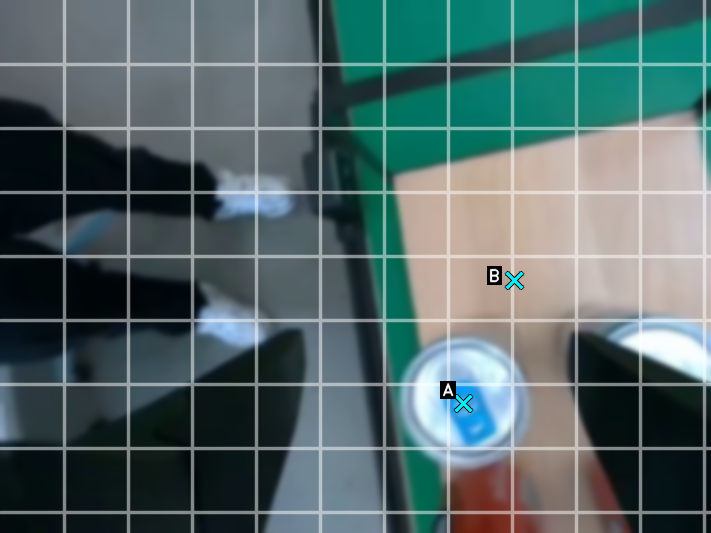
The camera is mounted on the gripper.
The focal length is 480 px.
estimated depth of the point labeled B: 30.7 centimetres
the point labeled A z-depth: 17.6 centimetres
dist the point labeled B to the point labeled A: 15.2 centimetres
